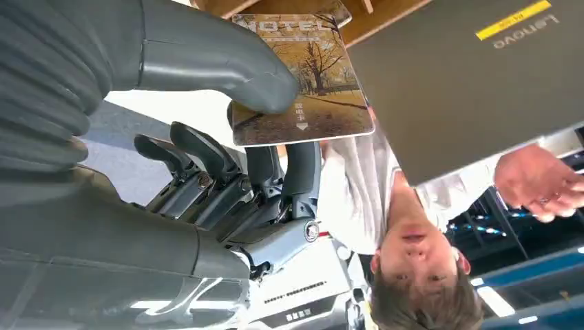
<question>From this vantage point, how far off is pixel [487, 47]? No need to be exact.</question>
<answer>334 millimetres</answer>
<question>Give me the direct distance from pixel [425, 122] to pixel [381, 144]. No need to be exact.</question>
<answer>360 millimetres</answer>
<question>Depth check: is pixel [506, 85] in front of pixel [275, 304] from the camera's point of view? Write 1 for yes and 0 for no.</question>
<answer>1</answer>
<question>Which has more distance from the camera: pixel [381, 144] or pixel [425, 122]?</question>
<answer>pixel [381, 144]</answer>
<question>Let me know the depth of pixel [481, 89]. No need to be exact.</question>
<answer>321 millimetres</answer>
